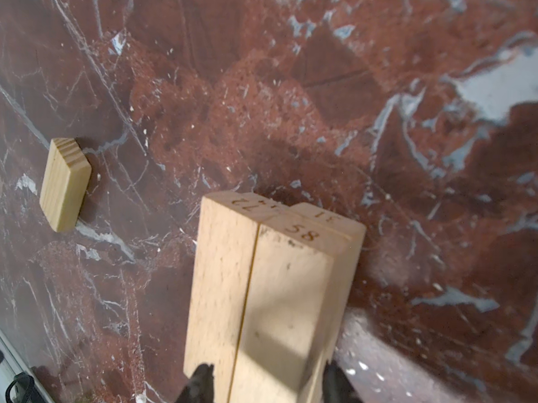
### Depth to the stacked wood blocks at (265,297), please.
(A) 9.6 centimetres
(B) 5.0 centimetres
(C) 18.2 centimetres
(A)

### Alignment to the stacked wood blocks at (265,297), two components please: lateral and vertical.
right 0.2 centimetres / up 2.0 centimetres

